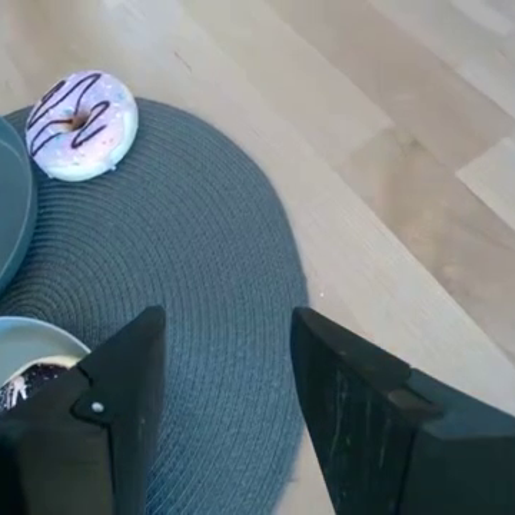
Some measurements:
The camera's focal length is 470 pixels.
Query: Any idea how wide the pink-iced donut seen at x=82, y=122 is? In inches, please.
Result: It's about 3.2 inches across.
